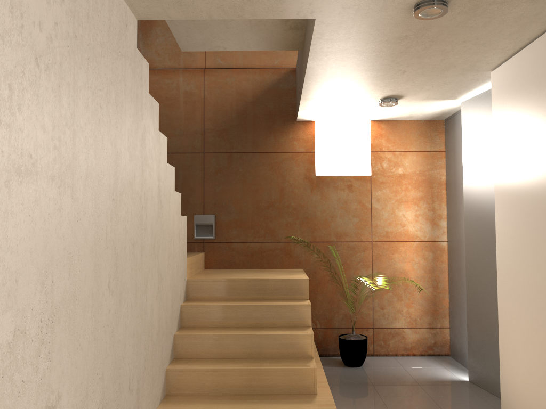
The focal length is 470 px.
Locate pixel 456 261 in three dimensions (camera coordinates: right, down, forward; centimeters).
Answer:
(186, 58, 480)

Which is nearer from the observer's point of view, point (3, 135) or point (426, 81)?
point (3, 135)

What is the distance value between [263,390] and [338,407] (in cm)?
69

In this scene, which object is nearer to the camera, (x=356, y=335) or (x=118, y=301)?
(x=118, y=301)

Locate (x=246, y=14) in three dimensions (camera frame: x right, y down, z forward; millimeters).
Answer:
(-144, -1041, 2583)

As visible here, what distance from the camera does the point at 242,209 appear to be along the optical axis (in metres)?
5.09

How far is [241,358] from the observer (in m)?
3.53

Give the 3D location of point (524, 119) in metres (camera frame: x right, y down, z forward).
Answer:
(1.63, -0.55, 3.05)

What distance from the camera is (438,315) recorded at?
5020 millimetres

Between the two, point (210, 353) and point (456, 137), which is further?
point (456, 137)

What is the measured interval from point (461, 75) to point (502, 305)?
174 cm

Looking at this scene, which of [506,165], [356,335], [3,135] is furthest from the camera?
[356,335]

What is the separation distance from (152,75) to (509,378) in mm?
4390

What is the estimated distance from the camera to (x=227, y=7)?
2509mm

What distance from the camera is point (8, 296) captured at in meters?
1.36

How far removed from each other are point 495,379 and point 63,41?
3.86 meters

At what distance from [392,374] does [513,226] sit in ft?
6.29

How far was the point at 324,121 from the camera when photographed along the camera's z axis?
5152mm

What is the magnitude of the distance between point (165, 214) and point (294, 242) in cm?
179

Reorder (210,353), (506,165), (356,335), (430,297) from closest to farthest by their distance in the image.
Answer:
(506,165) < (210,353) < (356,335) < (430,297)

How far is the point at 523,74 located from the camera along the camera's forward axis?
306 cm

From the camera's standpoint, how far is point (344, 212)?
5083 millimetres

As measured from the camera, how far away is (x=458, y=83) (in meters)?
3.85
